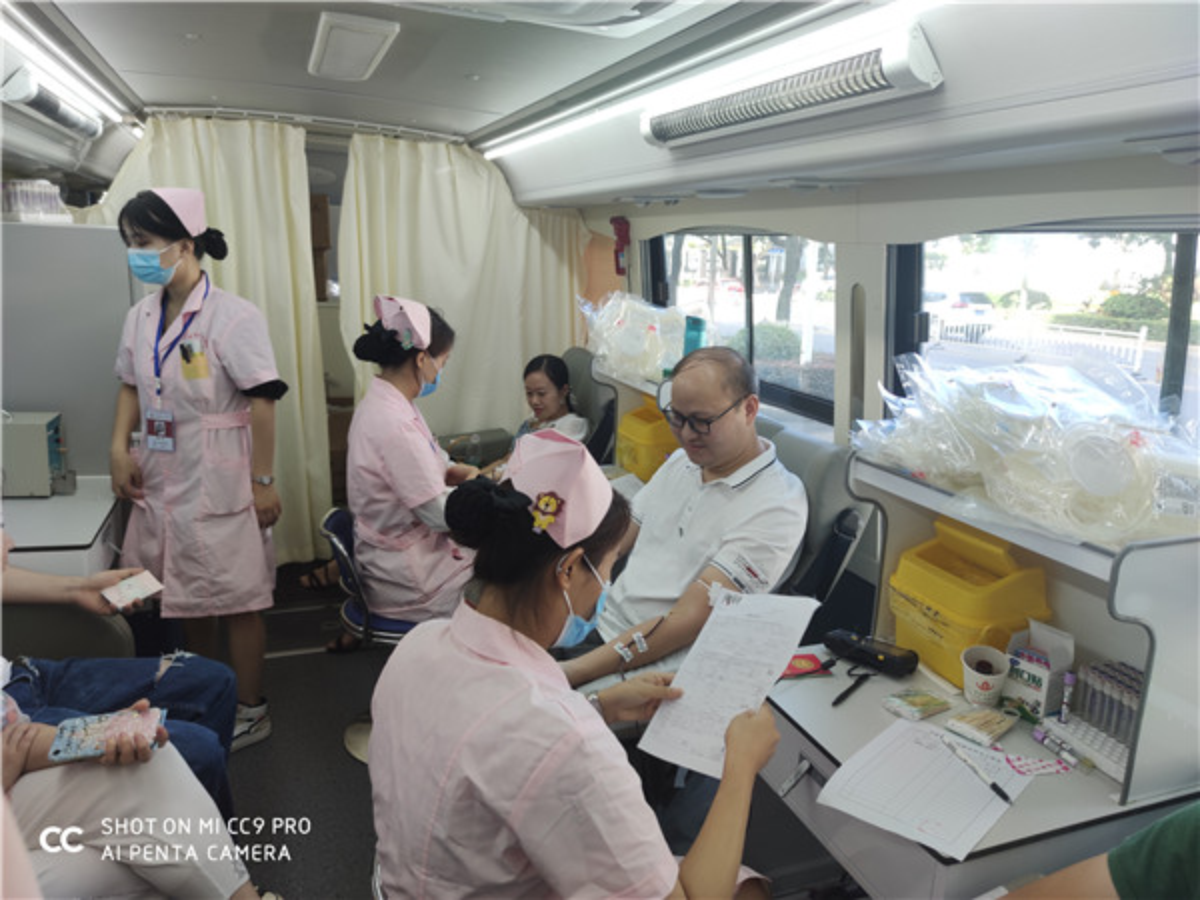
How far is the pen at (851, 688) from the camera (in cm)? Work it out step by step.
Edges: (832, 707), (868, 672)
Actual size parallel to the image plane ≈ 8.8 cm
Size in pixels = sqrt((868 - 832)^2 + (707 - 672)^2) = 50 px
Focal length ≈ 830 px
Depth = focal length * actual size / size in pixels = 830 * 8.8 / 50 = 146.1 cm
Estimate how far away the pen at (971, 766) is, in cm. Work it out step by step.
Edges: (941, 735), (1011, 804)
Actual size parallel to the image plane ≈ 14.7 cm
Size in pixels = sqrt((1011 - 941)^2 + (804 - 735)^2) = 98 px
Depth = focal length * actual size / size in pixels = 830 * 14.7 / 98 = 124.5 cm
